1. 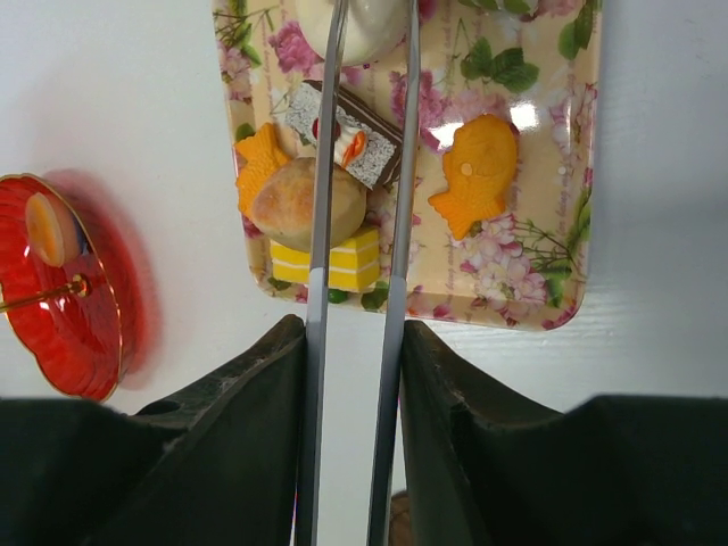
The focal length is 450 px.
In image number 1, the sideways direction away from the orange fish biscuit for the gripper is left.
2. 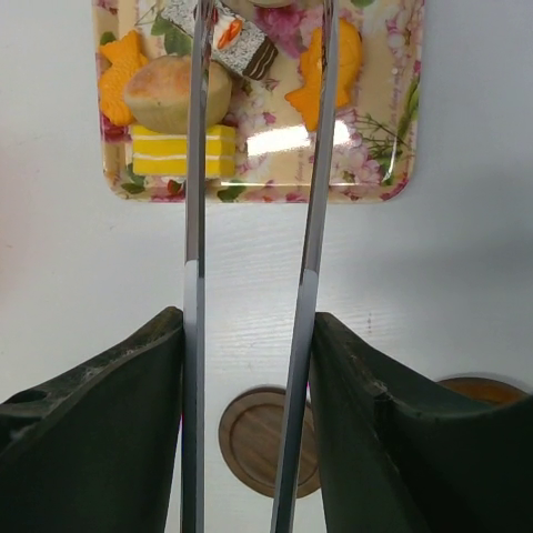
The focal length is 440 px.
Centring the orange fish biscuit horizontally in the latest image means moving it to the right.
